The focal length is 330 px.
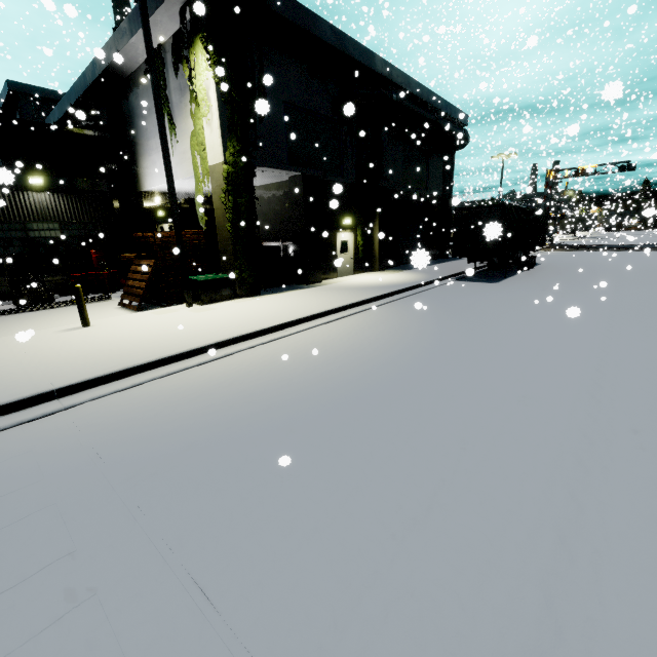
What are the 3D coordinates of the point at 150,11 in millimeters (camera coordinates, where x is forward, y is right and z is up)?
(11516, -6244, 11102)

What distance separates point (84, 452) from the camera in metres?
4.21

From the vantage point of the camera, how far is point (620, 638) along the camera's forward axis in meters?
2.10

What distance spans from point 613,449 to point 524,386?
1663 millimetres

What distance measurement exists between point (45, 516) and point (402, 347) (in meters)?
6.41

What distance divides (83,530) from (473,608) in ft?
11.1

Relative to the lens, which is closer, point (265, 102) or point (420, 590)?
point (420, 590)

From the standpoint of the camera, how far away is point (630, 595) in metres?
2.33

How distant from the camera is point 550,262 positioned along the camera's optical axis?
24203mm

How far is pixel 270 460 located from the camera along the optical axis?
12.8ft

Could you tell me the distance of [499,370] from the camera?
6152 millimetres

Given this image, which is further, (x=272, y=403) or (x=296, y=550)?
(x=272, y=403)

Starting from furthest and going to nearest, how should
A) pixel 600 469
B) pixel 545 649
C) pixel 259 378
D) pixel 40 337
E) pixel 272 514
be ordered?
pixel 40 337, pixel 259 378, pixel 600 469, pixel 272 514, pixel 545 649

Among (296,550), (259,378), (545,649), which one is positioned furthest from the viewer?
(259,378)

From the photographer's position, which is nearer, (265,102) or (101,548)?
(101,548)

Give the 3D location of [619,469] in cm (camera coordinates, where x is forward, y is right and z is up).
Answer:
(353, 313, -152)

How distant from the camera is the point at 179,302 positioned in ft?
42.1

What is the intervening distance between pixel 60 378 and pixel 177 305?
7380 millimetres

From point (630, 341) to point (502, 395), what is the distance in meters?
4.67

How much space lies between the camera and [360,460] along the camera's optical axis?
3850 millimetres

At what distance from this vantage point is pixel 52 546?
2.89m

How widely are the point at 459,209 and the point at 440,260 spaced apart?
34.0 ft

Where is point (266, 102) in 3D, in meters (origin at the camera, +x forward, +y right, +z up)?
(3.83, -0.72, 2.64)
